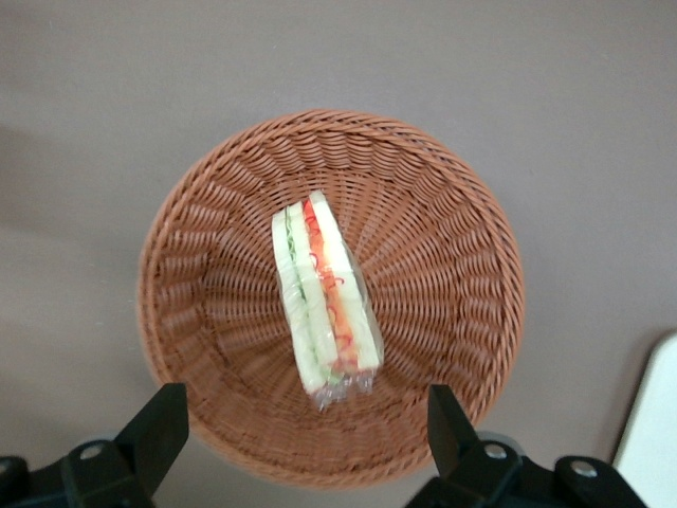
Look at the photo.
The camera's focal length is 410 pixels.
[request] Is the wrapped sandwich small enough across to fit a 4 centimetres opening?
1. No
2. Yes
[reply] 1.
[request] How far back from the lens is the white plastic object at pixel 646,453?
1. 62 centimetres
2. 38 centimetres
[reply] 2.
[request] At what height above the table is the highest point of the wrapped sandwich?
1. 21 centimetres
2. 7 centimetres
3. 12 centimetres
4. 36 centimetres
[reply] 3.
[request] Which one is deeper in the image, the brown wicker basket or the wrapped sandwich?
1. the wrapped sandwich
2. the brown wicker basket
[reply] 2.
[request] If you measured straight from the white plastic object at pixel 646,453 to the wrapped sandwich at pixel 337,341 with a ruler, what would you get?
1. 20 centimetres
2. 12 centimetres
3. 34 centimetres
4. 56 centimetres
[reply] 3.
